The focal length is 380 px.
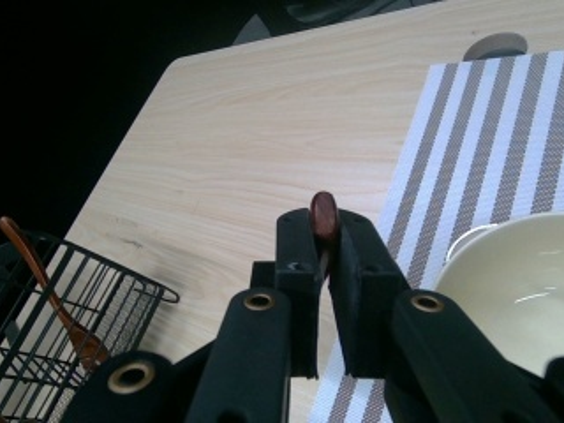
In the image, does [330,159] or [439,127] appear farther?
[330,159]

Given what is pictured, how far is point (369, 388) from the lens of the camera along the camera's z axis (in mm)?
260

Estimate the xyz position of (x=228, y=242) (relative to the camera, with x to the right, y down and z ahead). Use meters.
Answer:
(-0.056, 0.032, 0.400)

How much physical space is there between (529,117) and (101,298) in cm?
48.5

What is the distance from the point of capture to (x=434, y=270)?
10.77 inches

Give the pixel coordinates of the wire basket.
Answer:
(22, 309)

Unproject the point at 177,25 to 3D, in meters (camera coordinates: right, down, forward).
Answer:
(-0.386, -0.683, 1.399)

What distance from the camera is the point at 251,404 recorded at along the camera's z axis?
4.9cm

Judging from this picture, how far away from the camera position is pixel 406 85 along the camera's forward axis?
371mm

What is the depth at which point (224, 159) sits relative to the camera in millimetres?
473

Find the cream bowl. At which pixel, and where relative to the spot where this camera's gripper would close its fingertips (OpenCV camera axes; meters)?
[559, 282], offset (0.143, 0.033, 0.096)

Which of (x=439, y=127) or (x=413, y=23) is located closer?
(x=439, y=127)

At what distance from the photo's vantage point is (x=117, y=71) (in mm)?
1226

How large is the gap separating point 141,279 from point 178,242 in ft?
0.253

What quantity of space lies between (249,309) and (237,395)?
1.9cm

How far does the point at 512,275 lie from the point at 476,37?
248 mm

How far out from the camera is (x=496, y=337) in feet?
0.725

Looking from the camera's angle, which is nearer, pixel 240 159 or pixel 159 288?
pixel 159 288

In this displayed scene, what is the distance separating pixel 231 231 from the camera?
40.4 cm
